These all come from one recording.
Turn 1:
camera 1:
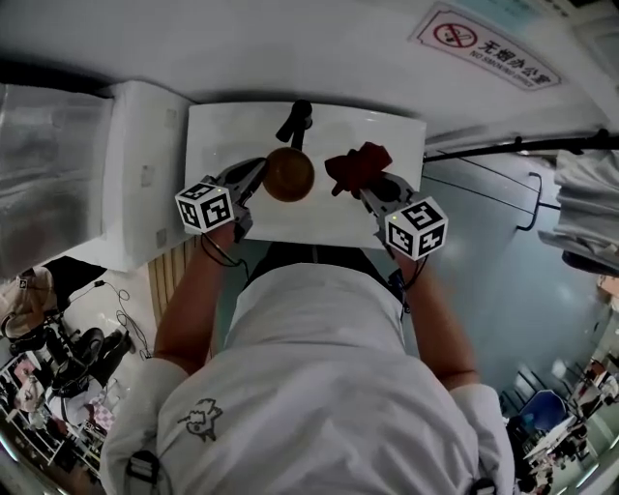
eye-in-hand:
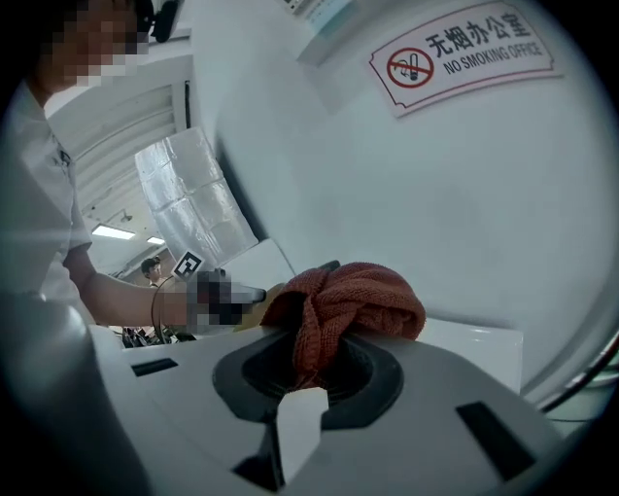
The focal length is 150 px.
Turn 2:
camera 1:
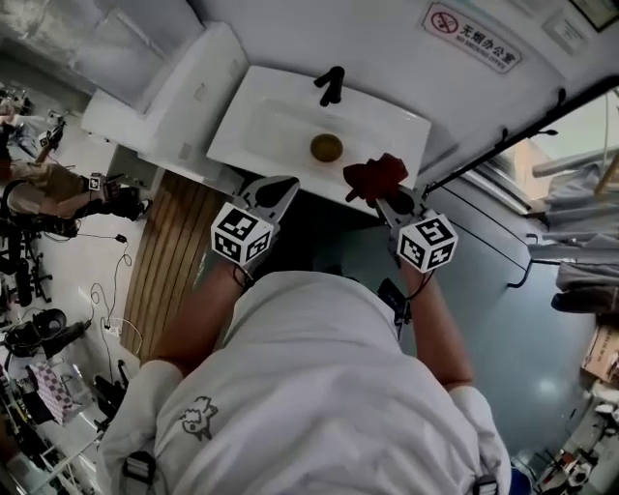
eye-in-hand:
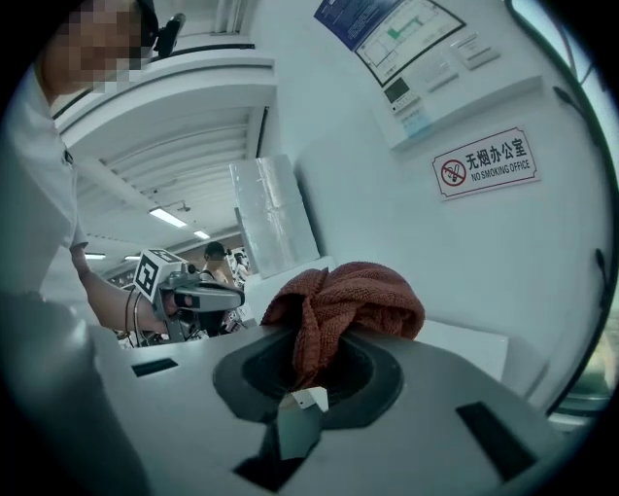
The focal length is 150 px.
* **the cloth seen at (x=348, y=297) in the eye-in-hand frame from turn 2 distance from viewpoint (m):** 0.082
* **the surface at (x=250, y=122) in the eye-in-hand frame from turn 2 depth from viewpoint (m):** 1.225
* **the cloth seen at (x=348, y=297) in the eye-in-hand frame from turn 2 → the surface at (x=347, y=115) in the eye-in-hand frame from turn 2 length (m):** 0.662
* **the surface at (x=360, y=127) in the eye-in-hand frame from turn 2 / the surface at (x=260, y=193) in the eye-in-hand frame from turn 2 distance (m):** 0.589
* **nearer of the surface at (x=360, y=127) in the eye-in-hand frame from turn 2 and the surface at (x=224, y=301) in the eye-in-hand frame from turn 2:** surface at (x=224, y=301) in the eye-in-hand frame from turn 2
